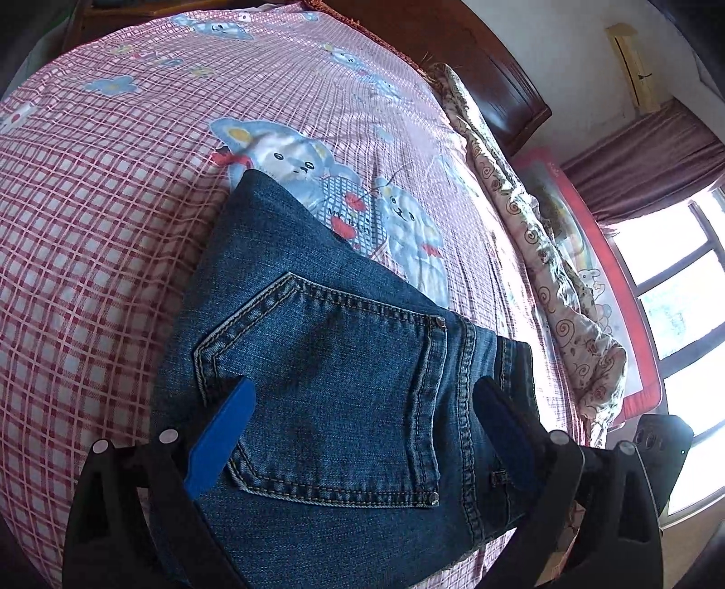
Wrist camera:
> Is the gap between the camera and the patterned quilt at (544, 254) smaller than 100 cm?
yes
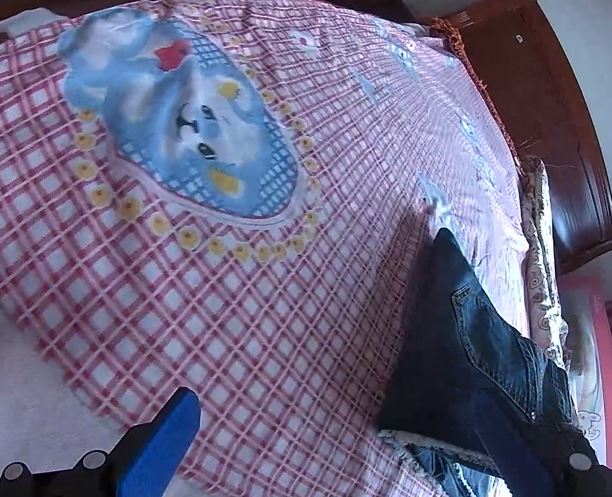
> Is the gap between the camera and the patterned pillow at (540, 238) smaller than 50 cm?
no
